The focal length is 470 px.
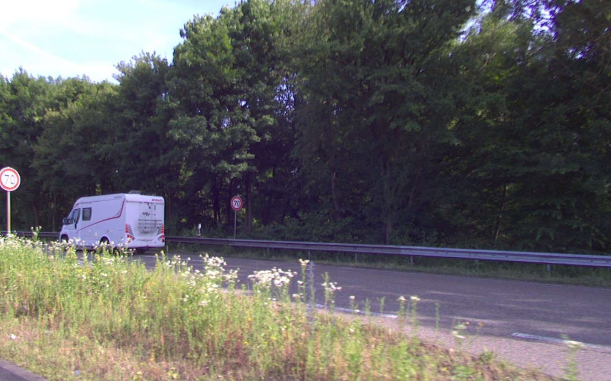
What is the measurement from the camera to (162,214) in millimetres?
18222

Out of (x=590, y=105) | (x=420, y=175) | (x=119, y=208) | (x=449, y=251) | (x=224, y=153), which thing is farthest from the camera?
(x=224, y=153)

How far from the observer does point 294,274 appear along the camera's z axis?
1308cm

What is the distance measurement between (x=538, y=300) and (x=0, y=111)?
40680 mm

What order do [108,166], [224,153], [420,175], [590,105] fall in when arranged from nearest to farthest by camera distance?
[590,105], [420,175], [224,153], [108,166]

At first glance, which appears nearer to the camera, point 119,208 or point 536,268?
point 536,268

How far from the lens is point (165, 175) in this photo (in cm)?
2848

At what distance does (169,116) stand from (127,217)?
7785mm

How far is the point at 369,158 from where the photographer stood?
2040 cm

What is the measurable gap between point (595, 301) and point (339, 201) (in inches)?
561

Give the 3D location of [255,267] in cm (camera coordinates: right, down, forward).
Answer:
(-165, 248, 1520)

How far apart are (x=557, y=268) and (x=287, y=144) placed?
15470mm

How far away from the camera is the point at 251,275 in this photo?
12.6 meters

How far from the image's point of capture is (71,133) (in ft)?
101

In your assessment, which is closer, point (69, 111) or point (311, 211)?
point (311, 211)

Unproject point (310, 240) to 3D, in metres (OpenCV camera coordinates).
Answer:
(0.16, 2.19, 21.24)

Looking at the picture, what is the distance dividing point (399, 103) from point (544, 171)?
17.1 feet

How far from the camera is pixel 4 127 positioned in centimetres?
3542

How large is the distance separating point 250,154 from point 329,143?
6478mm

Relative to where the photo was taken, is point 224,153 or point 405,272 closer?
point 405,272

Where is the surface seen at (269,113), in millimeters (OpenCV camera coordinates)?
(-1910, -3876, 24345)

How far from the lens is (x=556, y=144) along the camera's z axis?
17.4 meters

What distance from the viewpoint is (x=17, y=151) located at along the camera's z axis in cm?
3511
